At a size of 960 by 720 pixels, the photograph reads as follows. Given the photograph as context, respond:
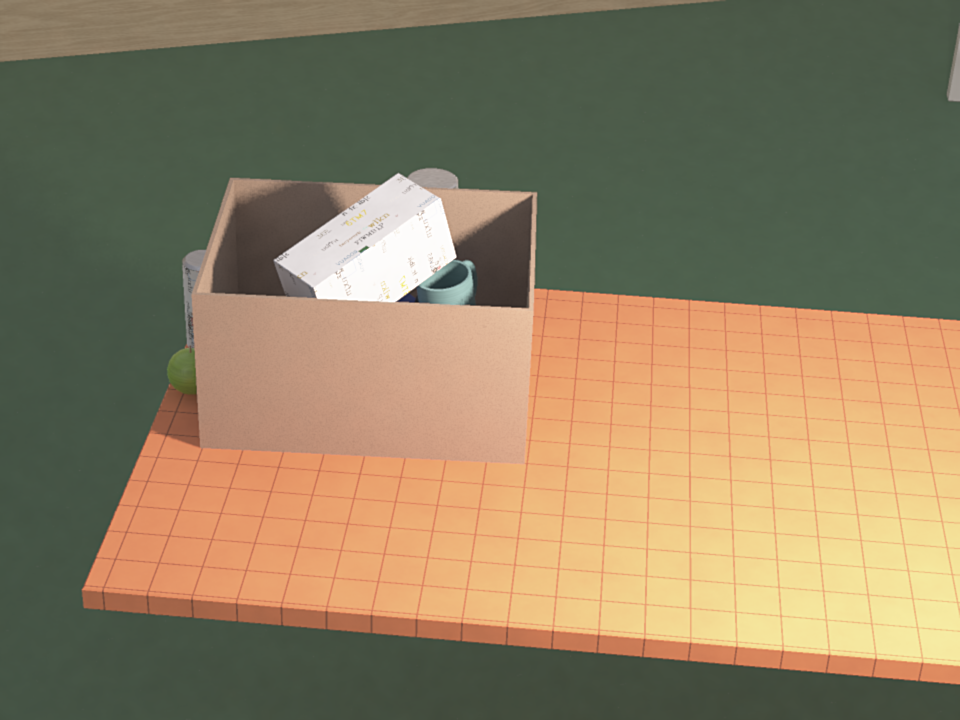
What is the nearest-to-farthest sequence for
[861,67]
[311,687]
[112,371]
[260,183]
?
[260,183] < [311,687] < [112,371] < [861,67]

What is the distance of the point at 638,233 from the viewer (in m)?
4.325

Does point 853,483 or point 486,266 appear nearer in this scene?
point 853,483

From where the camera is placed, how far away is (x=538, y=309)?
8.564 ft

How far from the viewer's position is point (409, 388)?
224.3cm

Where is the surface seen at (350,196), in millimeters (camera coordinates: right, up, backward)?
(-169, 213, -2439)

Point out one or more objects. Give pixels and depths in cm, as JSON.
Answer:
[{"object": "box", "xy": [371, 247], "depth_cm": 222.0}]

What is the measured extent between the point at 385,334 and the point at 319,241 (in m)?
0.145

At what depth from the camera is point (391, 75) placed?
16.494 feet

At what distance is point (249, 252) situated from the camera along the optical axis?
249.0 cm

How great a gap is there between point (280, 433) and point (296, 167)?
7.676 feet

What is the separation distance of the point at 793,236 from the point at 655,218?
32.3 centimetres

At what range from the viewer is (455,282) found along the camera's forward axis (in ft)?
7.741

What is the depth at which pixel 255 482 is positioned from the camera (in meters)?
2.247

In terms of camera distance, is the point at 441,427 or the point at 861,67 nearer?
the point at 441,427

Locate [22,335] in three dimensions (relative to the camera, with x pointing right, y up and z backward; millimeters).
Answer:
(-945, 51, -3862)

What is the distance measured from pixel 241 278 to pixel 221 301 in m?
0.328

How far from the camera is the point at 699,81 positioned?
199.33 inches
